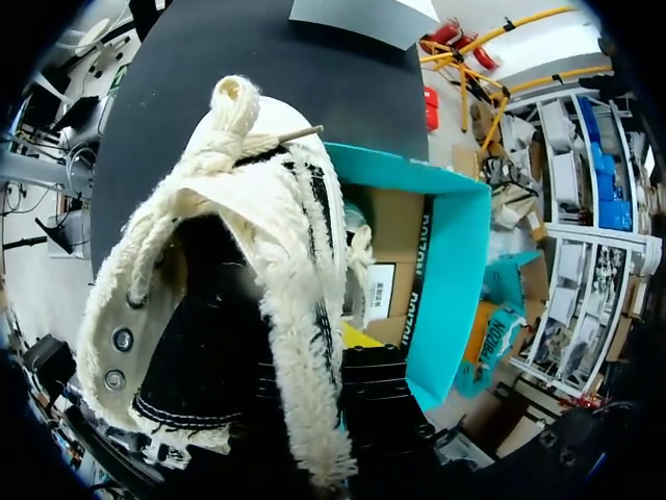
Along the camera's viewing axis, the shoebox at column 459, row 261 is 327 millimeters out.
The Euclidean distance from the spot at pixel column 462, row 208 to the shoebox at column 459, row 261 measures 90 millimeters.
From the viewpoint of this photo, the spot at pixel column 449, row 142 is 1337 millimeters away.
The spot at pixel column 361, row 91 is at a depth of 345 millimeters.
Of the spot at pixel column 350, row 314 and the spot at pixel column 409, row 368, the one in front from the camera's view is the spot at pixel column 350, row 314.
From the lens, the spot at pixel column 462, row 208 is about 323 millimeters away.
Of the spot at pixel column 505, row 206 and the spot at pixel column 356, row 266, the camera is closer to the spot at pixel column 356, row 266.
